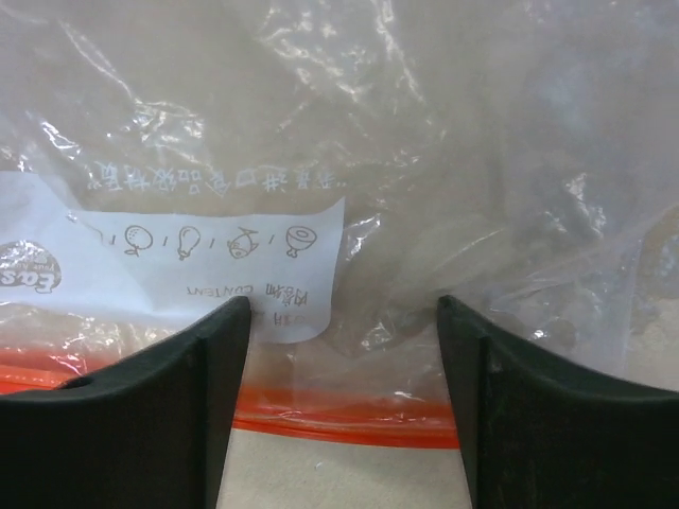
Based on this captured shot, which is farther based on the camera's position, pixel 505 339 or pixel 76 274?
pixel 76 274

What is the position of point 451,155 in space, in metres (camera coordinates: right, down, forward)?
(0.035, -0.035, 0.140)

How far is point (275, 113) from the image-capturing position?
0.140 meters

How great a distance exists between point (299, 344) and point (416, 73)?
0.103 m

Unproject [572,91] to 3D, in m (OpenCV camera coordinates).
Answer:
(0.074, -0.055, 0.135)

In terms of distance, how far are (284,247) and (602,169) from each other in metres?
0.112

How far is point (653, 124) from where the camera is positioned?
13.6 centimetres

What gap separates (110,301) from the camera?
156 millimetres

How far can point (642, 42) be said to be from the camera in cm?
13.1

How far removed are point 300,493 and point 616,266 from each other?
150 mm

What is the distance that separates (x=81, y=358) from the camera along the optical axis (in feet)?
0.527

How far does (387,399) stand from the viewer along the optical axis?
0.159 m

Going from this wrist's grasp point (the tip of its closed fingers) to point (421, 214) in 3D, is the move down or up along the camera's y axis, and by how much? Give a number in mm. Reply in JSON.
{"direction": "up", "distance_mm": 32}

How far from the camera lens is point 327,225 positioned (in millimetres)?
147

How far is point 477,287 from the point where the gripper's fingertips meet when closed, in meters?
0.049

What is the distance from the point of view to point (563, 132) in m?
0.137

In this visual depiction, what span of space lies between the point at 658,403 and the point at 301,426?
0.430ft

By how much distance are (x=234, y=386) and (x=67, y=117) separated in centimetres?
10.9

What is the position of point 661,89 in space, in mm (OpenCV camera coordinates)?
(102, -55, 134)

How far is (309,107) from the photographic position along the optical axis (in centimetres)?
13.9

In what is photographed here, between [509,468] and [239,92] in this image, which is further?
[239,92]

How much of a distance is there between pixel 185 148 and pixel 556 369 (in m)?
0.130

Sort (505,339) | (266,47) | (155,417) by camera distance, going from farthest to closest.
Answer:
1. (266,47)
2. (505,339)
3. (155,417)

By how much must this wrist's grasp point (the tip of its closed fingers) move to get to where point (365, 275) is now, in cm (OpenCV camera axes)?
(0.8, -1.0, 0.1)

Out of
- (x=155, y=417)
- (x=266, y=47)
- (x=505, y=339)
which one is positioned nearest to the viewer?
(x=155, y=417)

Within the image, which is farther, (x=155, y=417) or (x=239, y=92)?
(x=239, y=92)

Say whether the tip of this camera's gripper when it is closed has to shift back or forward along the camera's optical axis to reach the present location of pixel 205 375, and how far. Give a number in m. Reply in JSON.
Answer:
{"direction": "back", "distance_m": 0.048}
